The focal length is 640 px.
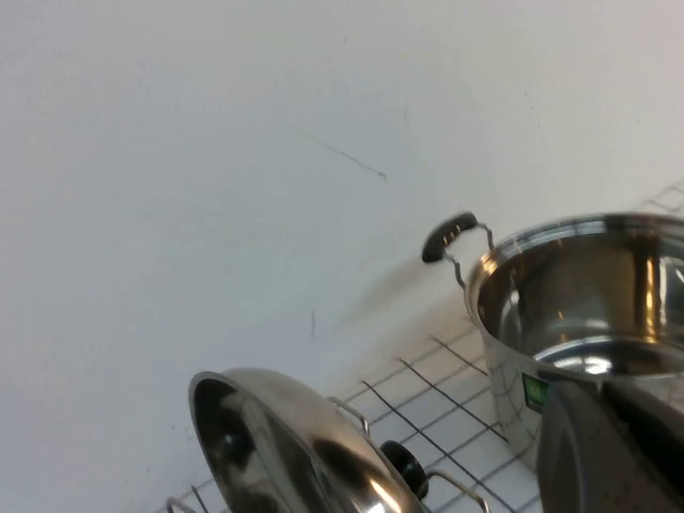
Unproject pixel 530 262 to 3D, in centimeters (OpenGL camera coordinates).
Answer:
(17.6, 0.2, -59.3)

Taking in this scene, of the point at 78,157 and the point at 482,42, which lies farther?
the point at 482,42

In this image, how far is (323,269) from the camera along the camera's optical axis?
59.6 cm

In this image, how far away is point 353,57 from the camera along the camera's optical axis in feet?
1.755

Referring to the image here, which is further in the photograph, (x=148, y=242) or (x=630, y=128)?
(x=630, y=128)

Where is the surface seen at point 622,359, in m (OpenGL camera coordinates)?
(0.257, -0.086, -0.588)

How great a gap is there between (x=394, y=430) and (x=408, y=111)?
29.6 cm

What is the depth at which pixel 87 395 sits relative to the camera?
51.9 cm

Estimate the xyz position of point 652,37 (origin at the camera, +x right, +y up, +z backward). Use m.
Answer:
(0.361, 0.262, -0.748)

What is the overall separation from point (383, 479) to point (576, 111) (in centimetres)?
57.0

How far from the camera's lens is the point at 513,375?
47.2 centimetres

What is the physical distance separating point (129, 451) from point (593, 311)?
43.8 centimetres

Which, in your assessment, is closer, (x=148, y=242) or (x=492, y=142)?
(x=148, y=242)

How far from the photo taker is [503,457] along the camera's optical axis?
548mm

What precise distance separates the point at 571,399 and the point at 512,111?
2.003ft

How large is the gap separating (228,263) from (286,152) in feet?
0.343

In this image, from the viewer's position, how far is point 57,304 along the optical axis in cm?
47.4

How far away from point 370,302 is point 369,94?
20.4 centimetres

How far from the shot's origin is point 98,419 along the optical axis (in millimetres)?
533

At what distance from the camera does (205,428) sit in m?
0.410

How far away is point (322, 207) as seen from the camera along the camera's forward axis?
22.49 inches
